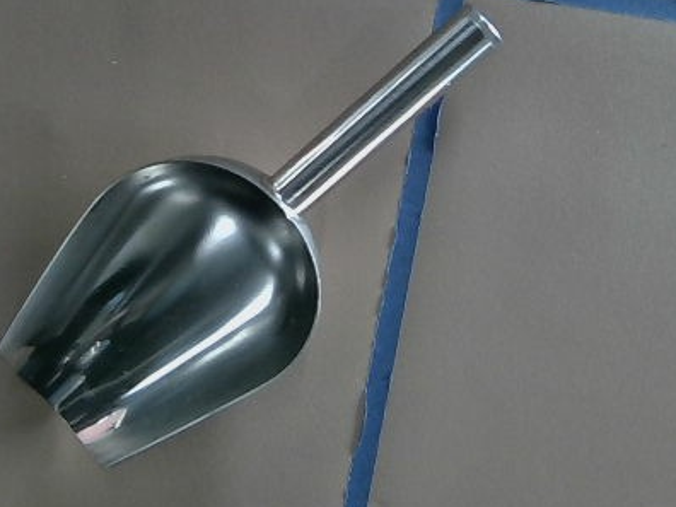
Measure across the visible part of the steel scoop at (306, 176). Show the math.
True size ≈ 23.6 cm
Edges: (54, 409), (482, 14)
Size in the image = sqrt((482 - 54)^2 + (409 - 14)^2) = 582 px
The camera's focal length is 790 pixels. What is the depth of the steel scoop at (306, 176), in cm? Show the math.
Distance = focal length * true size / size in the image = 790 * 23.6 / 582 = 32.0 cm
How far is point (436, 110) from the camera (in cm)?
32.5
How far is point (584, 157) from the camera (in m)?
0.323
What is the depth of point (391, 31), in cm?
32.4
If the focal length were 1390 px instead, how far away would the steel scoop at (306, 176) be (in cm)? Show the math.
Distance = focal length * true size / size in the image = 1390 * 23.6 / 582 = 56.4 cm
